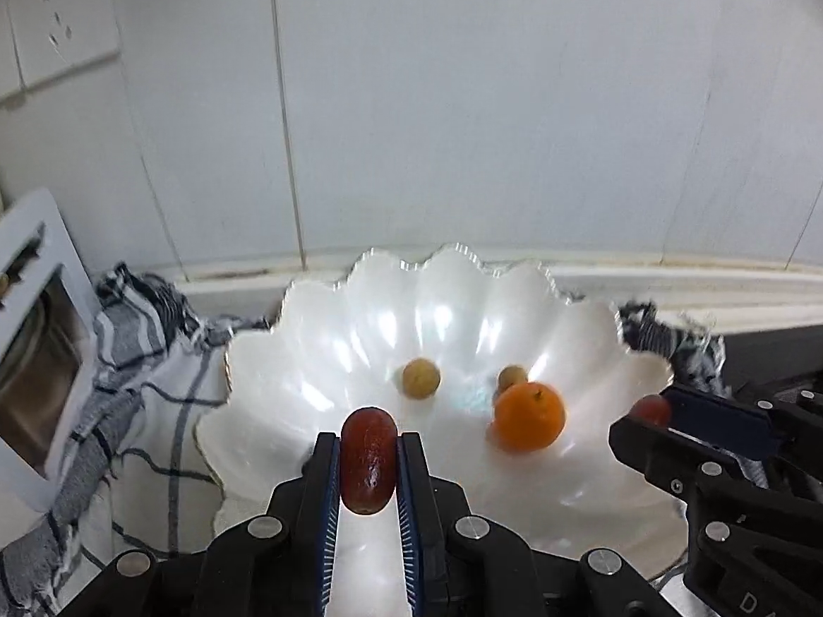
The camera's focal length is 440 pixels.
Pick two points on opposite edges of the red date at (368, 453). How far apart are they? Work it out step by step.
Real size ≈ 3.1 cm
Opposite edges: (367, 515), (370, 407)
Size in pixels = √((370 − 367)² + (515 − 407)²) = 108 px
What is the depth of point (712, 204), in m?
0.306
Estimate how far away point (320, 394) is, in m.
0.287
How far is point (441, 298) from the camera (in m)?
0.325
